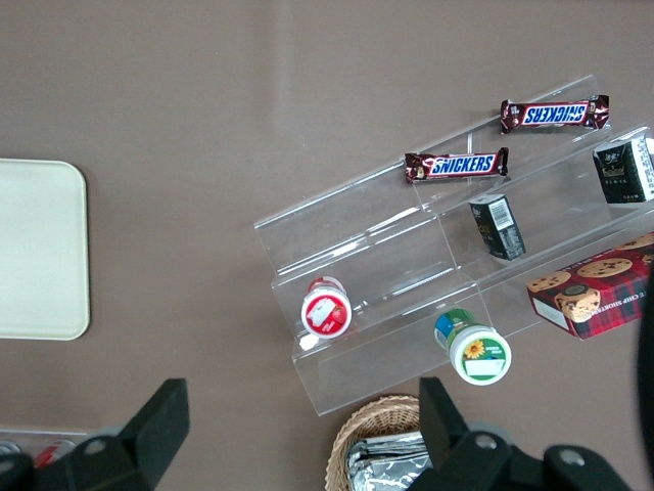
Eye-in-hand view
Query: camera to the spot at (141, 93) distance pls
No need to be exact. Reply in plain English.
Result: That's 56 cm.
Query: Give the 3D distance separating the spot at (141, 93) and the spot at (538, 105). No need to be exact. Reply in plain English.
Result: That's roughly 53 cm.
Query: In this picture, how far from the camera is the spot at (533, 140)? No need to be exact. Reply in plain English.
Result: Maybe 57 cm.
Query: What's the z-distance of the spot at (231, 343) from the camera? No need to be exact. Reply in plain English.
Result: About 60 cm.
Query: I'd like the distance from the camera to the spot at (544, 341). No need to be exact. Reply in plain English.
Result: 60 cm from the camera.
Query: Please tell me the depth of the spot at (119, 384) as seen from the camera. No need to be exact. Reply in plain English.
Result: I'd estimate 60 cm.
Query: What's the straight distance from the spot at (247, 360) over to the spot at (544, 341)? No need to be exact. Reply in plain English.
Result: That's roughly 44 cm.
